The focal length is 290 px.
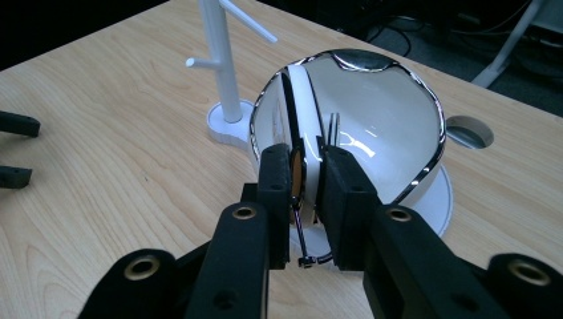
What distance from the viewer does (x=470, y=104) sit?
1.100 feet

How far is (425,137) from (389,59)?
0.059 meters

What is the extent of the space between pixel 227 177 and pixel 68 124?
21.6 cm

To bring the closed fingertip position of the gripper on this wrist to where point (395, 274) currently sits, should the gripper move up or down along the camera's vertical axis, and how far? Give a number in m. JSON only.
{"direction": "down", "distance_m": 0.017}

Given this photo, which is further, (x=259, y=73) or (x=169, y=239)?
(x=259, y=73)

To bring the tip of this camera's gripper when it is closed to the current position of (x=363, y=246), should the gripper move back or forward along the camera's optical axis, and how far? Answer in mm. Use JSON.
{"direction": "back", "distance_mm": 33}

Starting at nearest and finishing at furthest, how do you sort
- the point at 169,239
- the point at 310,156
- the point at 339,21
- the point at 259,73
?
the point at 310,156
the point at 169,239
the point at 259,73
the point at 339,21

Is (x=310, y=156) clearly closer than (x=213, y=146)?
Yes

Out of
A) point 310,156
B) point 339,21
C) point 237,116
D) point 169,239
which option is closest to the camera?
point 310,156

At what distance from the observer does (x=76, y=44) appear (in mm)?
456

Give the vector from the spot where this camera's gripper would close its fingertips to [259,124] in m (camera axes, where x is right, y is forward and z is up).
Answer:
(-0.024, 0.095, 0.032)

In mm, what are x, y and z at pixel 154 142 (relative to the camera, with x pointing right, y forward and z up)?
(-139, 316, 18)

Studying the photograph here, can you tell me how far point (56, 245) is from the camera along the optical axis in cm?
24.6

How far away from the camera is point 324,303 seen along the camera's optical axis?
21.0 cm

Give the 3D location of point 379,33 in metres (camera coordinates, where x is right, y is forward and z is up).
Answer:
(0.576, 1.688, 0.736)

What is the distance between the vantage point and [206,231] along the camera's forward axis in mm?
248

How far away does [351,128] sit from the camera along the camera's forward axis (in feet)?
0.828

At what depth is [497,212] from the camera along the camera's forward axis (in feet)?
0.820

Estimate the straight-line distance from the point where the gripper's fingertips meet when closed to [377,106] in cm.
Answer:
15.2

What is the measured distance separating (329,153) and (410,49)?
1.745 m

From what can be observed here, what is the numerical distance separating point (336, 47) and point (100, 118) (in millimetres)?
328

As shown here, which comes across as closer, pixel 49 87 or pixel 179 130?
pixel 179 130

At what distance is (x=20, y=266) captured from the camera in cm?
23.6

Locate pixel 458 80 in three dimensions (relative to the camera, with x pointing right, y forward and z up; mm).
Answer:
(225, 363, 100)

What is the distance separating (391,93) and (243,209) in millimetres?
186

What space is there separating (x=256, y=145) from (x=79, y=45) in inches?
17.06

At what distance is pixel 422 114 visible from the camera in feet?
0.659
